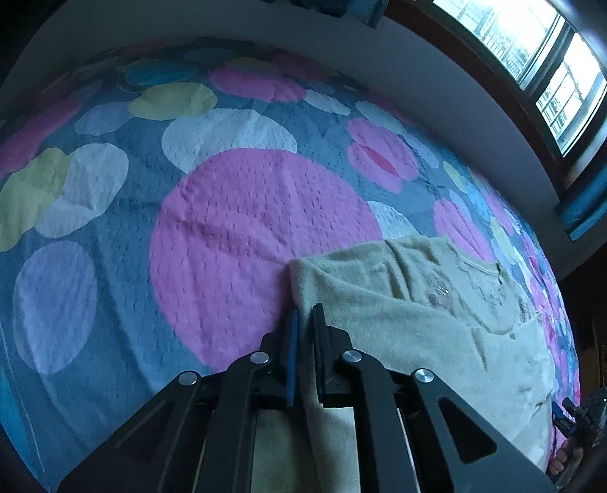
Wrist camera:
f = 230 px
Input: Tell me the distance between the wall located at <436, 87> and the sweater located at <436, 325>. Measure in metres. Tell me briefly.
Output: It comes to 0.593 m.
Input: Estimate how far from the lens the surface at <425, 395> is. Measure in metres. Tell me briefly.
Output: Around 0.051 m.
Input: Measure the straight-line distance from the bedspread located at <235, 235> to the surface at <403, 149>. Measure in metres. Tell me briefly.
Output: About 0.301 m apart.
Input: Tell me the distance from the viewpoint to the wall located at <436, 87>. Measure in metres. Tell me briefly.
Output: The camera is 0.405 m from the wall located at <436, 87>.
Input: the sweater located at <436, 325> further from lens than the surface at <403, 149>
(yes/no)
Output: no
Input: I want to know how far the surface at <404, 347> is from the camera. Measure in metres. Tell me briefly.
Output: Roughly 0.122 m from the viewpoint.
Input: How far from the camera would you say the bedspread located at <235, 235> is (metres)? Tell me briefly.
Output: Roughly 0.130 m.
